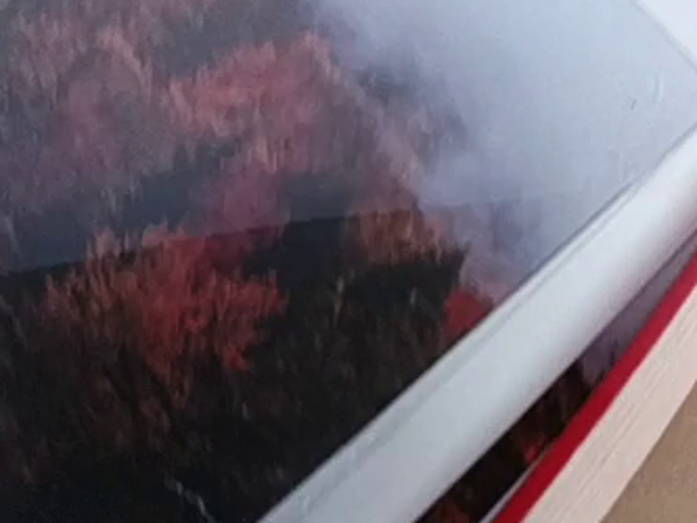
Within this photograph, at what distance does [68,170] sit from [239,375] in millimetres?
72

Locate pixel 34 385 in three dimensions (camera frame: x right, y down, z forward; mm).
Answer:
(-76, 28, 160)

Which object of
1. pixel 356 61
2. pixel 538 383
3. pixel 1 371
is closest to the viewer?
pixel 1 371

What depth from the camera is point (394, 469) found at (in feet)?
0.555

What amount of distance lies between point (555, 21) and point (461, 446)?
0.490 feet

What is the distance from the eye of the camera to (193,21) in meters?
0.206

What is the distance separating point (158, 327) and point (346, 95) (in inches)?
3.35

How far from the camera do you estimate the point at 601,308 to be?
197 millimetres

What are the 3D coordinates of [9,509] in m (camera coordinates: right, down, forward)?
(-0.081, 0.055, 0.149)

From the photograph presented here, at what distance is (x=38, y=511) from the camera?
0.150 meters

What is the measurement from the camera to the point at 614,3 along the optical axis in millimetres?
244

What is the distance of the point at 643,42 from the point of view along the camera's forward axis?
0.240m

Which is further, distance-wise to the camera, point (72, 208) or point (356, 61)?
point (356, 61)

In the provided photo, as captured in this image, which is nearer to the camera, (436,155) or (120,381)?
(120,381)

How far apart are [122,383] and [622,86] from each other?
18.4cm

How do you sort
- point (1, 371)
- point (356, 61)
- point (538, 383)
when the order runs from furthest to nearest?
point (356, 61) > point (538, 383) > point (1, 371)

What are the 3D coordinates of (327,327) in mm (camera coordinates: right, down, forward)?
(-5, 16, 179)

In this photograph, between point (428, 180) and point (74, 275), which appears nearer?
point (74, 275)

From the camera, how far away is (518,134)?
212mm

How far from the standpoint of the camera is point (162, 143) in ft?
0.619

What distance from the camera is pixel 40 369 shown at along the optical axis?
162 mm

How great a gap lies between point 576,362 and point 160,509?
116 millimetres

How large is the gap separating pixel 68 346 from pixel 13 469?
0.032 meters
